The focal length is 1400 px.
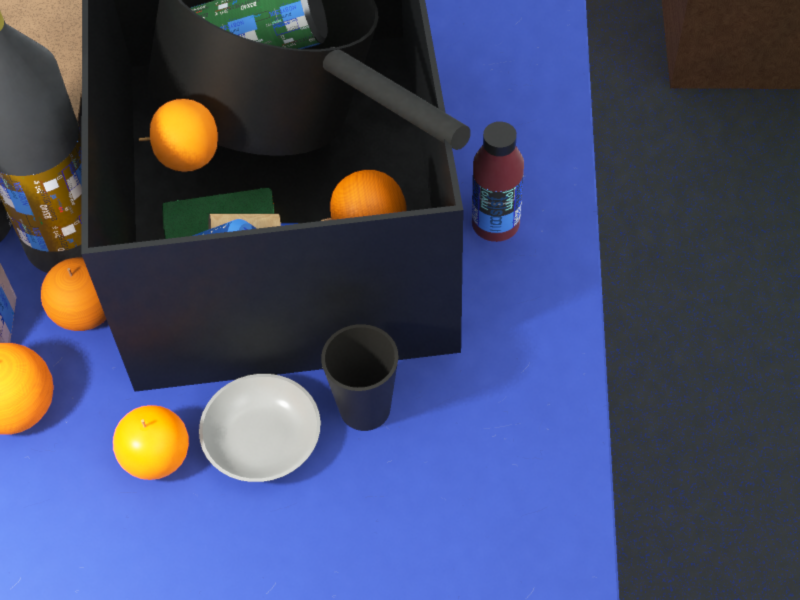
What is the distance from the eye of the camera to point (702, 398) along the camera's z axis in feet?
7.403

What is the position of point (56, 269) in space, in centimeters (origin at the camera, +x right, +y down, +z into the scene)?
(-31.3, -2.8, 127.9)

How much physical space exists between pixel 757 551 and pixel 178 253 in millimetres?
1303

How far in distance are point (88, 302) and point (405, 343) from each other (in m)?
0.289

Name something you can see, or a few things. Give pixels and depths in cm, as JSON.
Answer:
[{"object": "cup", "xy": [361, 367], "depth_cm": 124.3}, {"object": "bottle", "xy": [497, 184], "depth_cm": 127.7}]

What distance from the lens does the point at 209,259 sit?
3.663 ft

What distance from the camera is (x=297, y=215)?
4.506 feet

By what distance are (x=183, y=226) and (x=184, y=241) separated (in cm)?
24.9

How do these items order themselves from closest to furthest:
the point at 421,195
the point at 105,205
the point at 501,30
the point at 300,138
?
1. the point at 105,205
2. the point at 300,138
3. the point at 421,195
4. the point at 501,30

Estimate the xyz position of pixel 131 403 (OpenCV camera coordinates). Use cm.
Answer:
(-24.3, 9.4, 126.8)

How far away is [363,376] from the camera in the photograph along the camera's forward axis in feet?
4.111

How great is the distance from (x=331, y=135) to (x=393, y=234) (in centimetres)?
23.8

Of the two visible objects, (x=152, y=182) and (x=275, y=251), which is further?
(x=152, y=182)

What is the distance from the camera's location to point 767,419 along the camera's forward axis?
2.233m

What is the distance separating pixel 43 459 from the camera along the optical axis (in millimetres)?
1240

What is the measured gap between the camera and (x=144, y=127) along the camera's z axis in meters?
1.440

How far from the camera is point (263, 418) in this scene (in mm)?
1251

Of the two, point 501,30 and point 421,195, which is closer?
point 421,195
